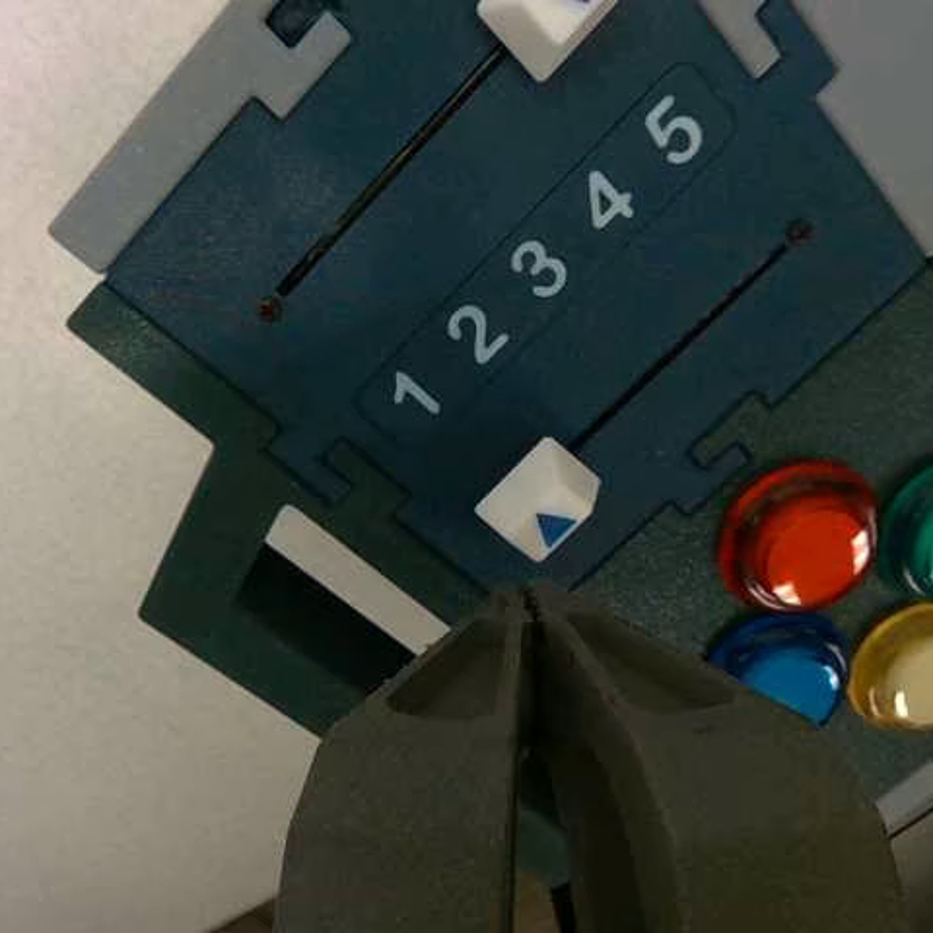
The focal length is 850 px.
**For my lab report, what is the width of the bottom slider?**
I'd put it at 19 millimetres.

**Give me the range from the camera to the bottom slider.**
142 millimetres, roughly.

